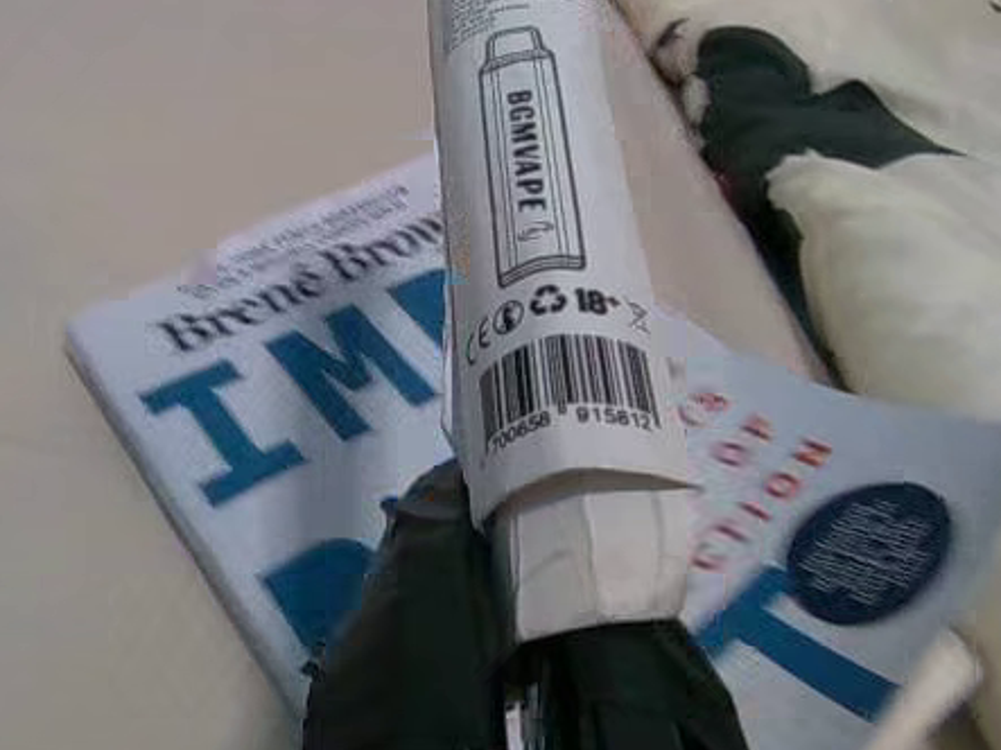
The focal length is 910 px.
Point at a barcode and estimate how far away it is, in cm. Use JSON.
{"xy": [570, 369], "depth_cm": 8.7}
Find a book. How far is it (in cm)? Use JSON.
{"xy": [270, 380], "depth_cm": 21.3}
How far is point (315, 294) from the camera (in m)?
0.232
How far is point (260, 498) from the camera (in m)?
0.191
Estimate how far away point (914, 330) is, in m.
0.251
